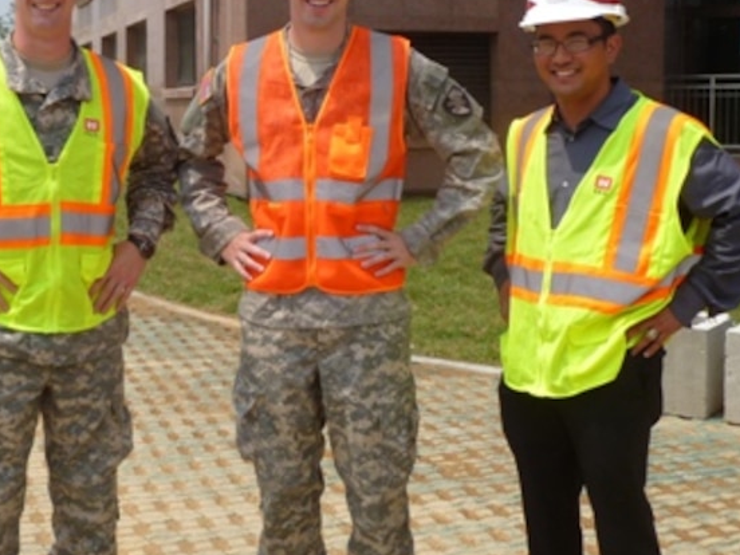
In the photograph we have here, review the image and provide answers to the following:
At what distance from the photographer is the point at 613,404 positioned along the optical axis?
3711 mm

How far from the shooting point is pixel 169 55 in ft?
74.7

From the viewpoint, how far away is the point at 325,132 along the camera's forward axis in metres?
3.79

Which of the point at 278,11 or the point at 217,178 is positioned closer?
the point at 217,178

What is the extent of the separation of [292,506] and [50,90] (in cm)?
141

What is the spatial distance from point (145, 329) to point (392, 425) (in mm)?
6236

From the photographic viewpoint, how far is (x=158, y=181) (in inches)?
161

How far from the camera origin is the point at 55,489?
3.94 metres

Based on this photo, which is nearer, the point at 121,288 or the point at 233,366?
the point at 121,288

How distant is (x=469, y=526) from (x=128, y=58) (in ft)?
76.7

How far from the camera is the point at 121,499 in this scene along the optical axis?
19.1 ft

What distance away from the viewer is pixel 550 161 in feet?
12.6

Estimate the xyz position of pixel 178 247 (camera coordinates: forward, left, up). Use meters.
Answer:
(14.36, 2.09, 0.33)

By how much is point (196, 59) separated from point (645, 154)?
1815 centimetres

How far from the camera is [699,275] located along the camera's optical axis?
3.68 m

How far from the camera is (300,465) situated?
3.88m

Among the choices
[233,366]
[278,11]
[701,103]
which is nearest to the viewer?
[233,366]

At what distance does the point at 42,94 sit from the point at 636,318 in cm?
179

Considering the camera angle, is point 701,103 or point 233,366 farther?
point 701,103

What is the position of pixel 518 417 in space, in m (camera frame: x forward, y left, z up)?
(3.92, -0.42, -0.40)

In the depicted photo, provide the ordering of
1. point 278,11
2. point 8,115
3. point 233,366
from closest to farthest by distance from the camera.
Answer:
1. point 8,115
2. point 233,366
3. point 278,11

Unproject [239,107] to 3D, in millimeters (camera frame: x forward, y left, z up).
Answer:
(3860, 385, 500)

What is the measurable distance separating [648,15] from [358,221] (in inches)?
703
